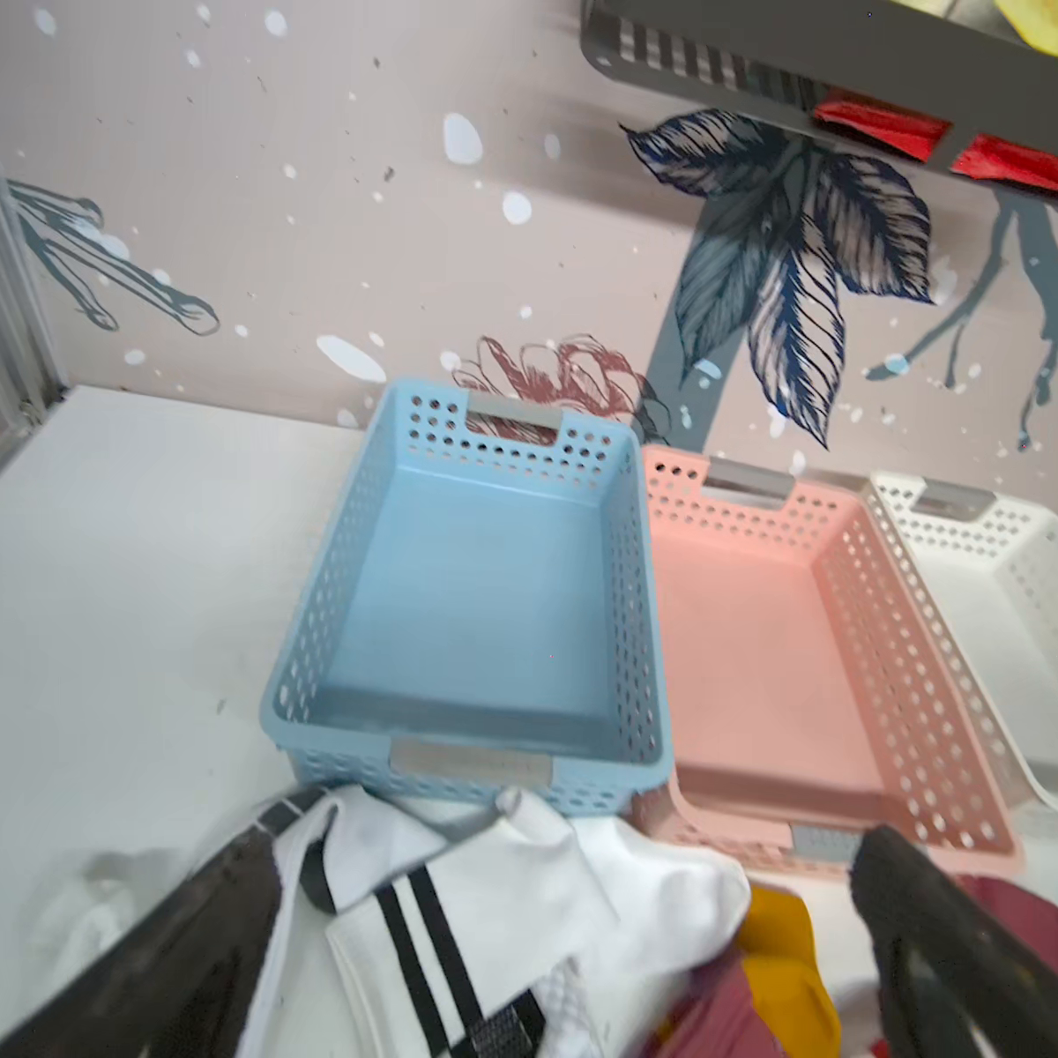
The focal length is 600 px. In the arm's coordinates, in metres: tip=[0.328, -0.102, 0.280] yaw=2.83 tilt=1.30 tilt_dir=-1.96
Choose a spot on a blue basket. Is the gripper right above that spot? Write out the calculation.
Blue basket: pixel (469, 663)
Where the gripper would land: below the image
Gap right in the image ≈ 0.002 m
Gap up in the image ≈ 0.205 m
Image right, in the arm's axes = (cos(yaw), sin(yaw)) = (cos(2.83), sin(2.83)) = (-0.952, 0.307)
Image up, in the arm's axes = (-sin(yaw), cos(yaw)) = (-0.307, -0.952)
Move = gap right × image right + gap up × image up = 0.002 × (-0.952, 0.307) + 0.205 × (-0.307, -0.952) = (-0.065, -0.195) m
New position = tip + move = (0.328, -0.102) + (-0.065, -0.195) = (0.263, -0.297) m
Distance to move = √((-0.065)² + (-0.195)²) = 0.206 m
Lined up (within 0.02 m)? 0.206 ≥ 0.02, so no
